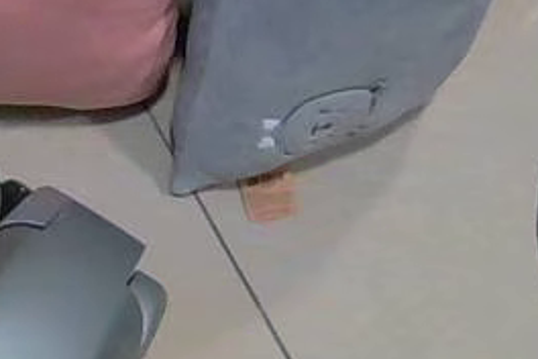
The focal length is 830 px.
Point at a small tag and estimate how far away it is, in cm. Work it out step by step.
Position in the image: (267, 194)
Endpoints: (245, 204), (295, 191)
Size in pixels = √((295 - 245)² + (204 - 191)²) = 52 px
Physical size ≈ 4.2 cm
Distance from the camera = focal length · physical size / size in pixels = 830 · 4.2 / 52 = 67.0 cm
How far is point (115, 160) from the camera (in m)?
0.61
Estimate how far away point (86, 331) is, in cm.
23.3
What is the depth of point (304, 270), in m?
0.63
